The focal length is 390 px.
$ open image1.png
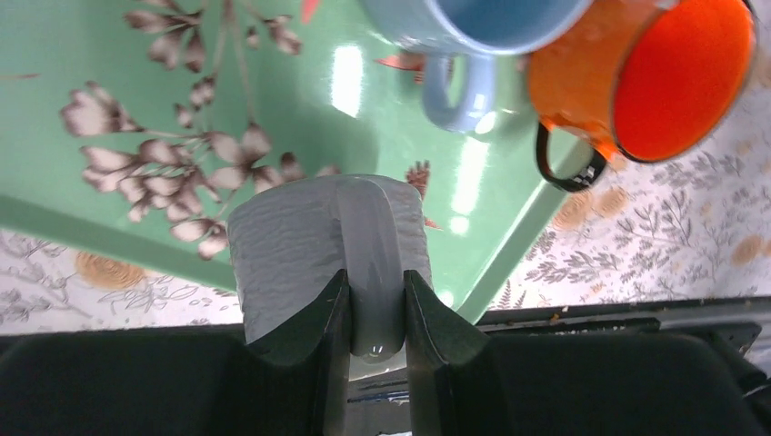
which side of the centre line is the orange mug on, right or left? right
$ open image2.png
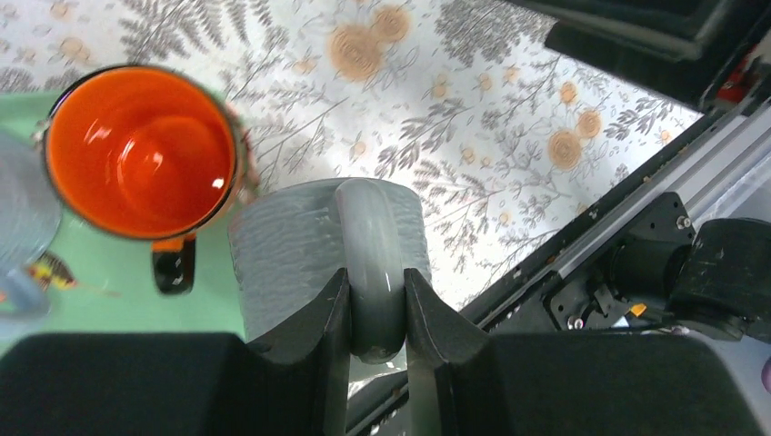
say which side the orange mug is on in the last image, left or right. left
